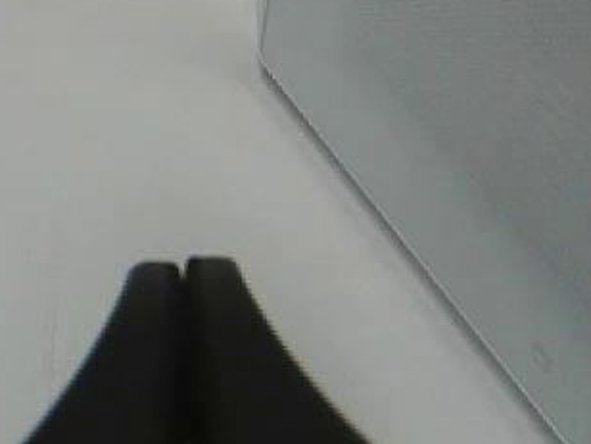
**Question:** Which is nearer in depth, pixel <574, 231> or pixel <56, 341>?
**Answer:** Pixel <574, 231>

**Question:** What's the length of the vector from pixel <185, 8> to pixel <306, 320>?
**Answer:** 0.176 metres

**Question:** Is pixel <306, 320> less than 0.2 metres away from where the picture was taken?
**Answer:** No

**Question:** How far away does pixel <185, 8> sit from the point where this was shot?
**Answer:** 0.472 metres

